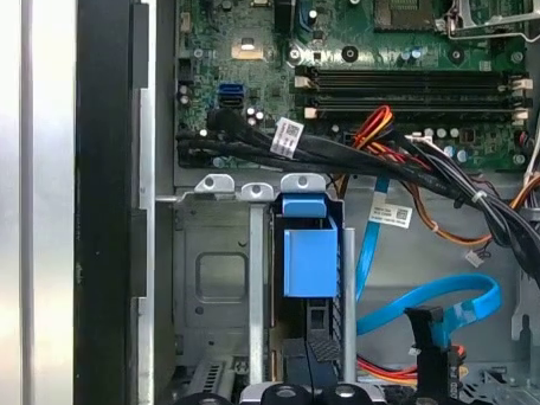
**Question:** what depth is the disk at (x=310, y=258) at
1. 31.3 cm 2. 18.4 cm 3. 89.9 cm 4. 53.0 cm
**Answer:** 2

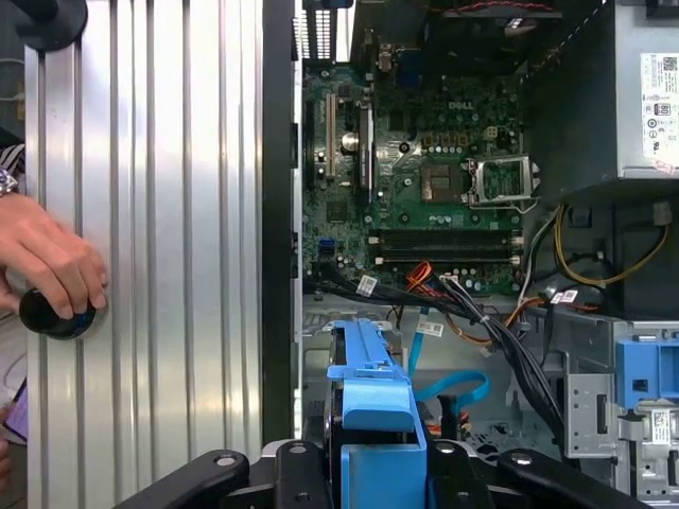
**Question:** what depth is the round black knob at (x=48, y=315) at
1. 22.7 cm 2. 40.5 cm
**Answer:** 2

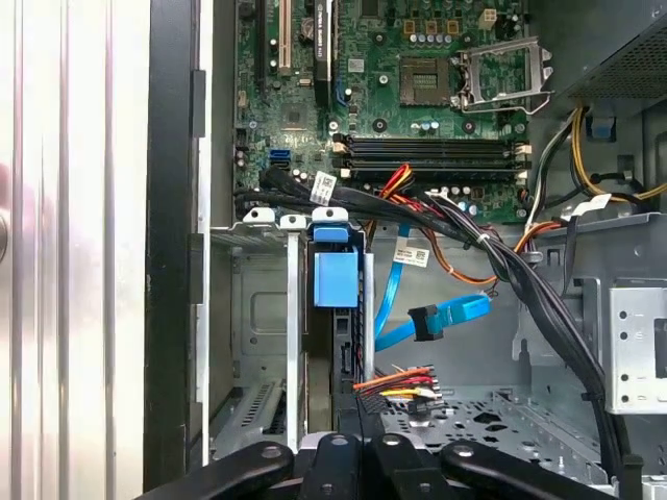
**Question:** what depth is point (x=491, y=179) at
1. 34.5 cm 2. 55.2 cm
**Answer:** 1

